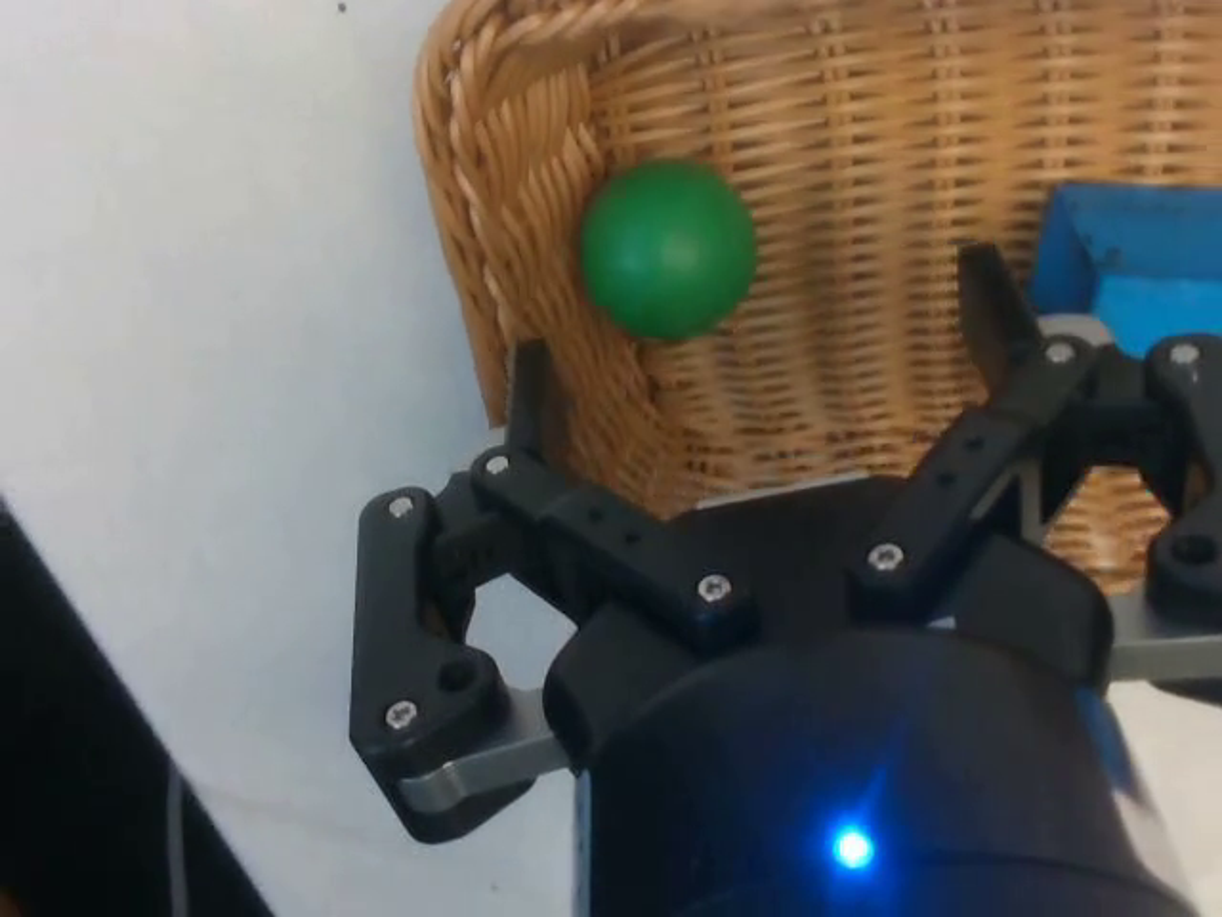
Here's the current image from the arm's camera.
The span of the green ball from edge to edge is 4.3 centimetres.
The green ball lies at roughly 27.7 centimetres from the camera.
